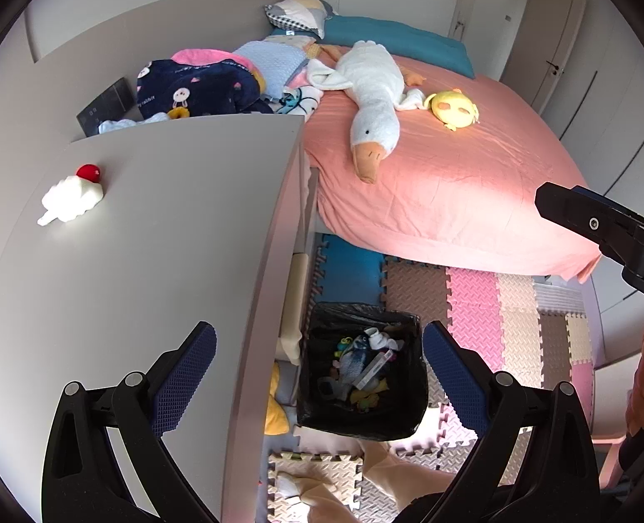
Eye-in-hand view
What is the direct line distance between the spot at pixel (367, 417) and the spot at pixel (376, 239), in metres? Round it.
0.61

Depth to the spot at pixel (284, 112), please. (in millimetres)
634

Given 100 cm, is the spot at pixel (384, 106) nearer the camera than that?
Yep

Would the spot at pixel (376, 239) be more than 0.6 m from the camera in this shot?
Yep

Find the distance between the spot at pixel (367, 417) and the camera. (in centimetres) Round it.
70

